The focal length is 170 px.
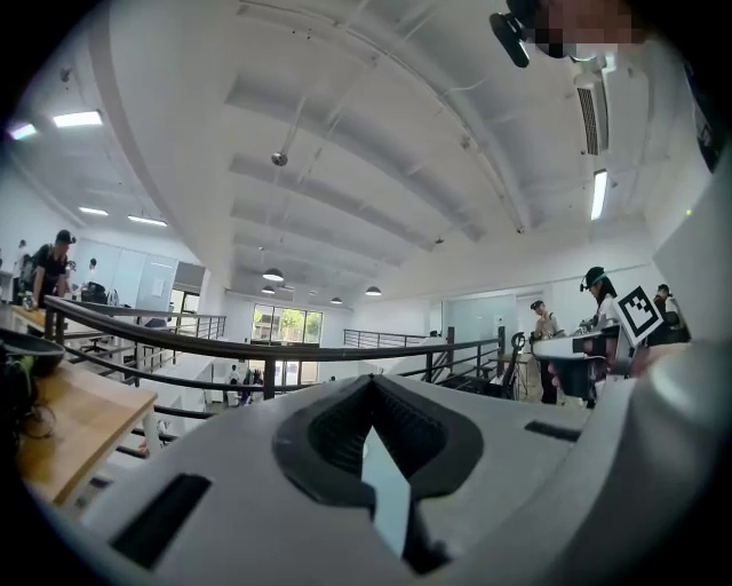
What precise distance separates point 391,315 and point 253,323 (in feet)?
17.50

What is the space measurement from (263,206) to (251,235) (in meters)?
1.37

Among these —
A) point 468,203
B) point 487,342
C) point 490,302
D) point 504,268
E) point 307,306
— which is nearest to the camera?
point 487,342

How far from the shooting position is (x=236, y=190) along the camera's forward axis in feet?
9.46

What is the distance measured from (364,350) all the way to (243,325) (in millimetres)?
6715

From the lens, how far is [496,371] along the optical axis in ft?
9.72

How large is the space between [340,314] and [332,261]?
2.45m

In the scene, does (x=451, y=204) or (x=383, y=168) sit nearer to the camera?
(x=383, y=168)

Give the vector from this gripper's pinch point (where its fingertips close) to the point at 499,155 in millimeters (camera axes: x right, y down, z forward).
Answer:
(1803, -1926, 1548)

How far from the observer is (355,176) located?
110.26 inches

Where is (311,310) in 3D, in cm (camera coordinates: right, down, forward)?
(-233.9, 82.8, 705.0)

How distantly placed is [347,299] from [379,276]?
68.02 inches

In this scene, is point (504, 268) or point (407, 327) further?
point (407, 327)

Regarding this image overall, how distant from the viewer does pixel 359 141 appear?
205.2cm

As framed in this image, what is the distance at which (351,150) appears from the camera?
6.606 feet

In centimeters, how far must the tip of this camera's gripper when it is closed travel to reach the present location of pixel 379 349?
120.3

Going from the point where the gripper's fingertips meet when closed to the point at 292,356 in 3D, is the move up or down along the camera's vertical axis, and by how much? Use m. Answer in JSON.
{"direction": "down", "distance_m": 0.308}

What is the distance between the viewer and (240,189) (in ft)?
9.44

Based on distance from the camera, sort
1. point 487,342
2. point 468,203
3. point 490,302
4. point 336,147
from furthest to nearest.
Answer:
point 490,302 → point 468,203 → point 487,342 → point 336,147

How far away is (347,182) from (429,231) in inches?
102.55

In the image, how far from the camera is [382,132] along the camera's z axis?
1887mm

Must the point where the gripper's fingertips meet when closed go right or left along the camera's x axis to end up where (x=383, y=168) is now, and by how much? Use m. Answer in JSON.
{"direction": "right", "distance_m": 0.242}

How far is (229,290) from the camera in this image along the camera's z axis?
545.7cm

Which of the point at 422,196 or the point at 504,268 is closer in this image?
the point at 422,196

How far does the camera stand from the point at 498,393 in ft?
4.40

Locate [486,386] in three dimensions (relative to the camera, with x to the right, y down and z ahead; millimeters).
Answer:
(1182, 946, 1391)

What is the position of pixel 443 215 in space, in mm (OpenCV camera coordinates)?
(1540, -1534, 3199)
